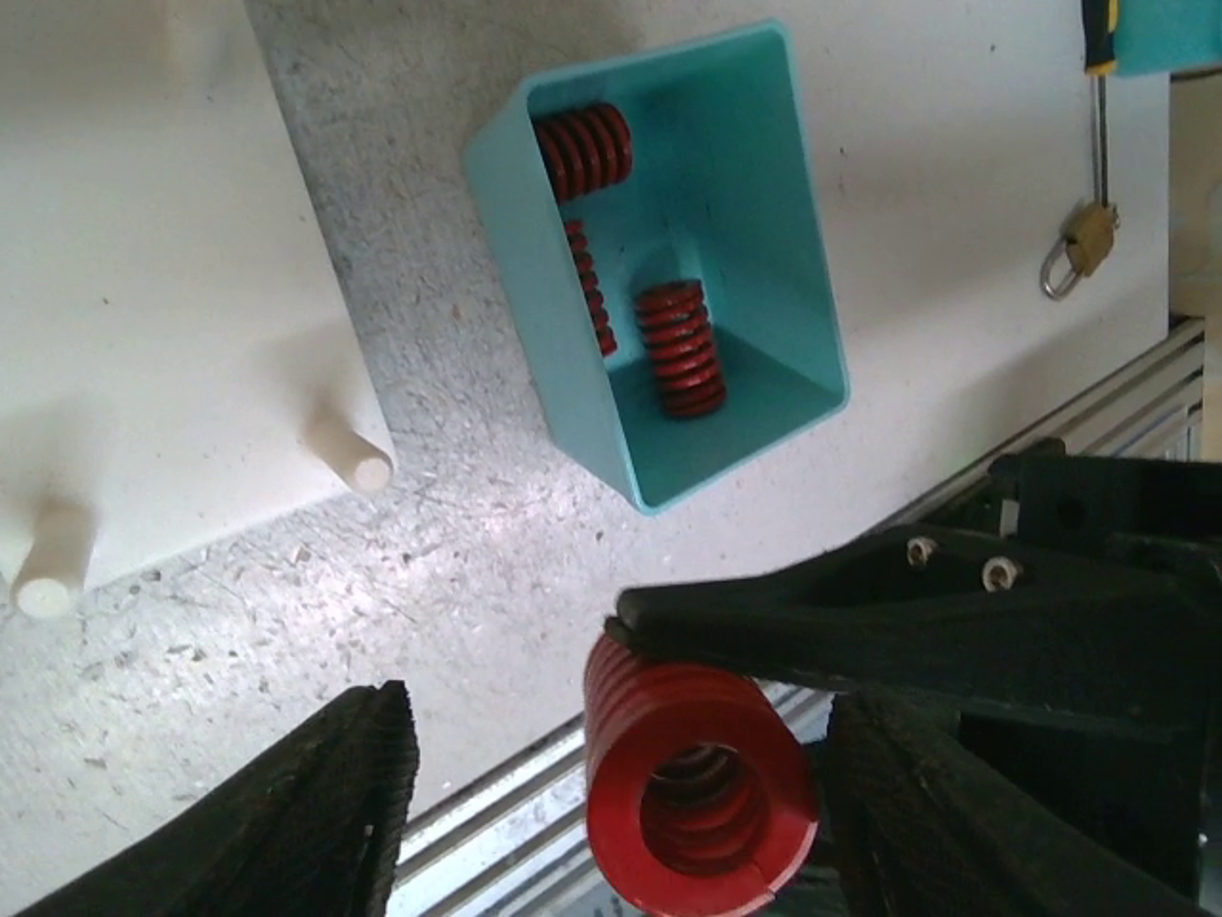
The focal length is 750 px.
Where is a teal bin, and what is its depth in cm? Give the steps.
Location: (535, 287)
Edges: (512, 313), (823, 242)
Size in the image = sqrt((823 - 512)^2 + (313 - 242)^2) = 319 px
Real size ≈ 12.0 cm
Distance = focal length * real size / size in the image = 750 * 12.0 / 319 = 28.2 cm
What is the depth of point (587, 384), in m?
0.253
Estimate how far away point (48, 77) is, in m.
0.200
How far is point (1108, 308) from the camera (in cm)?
52.9
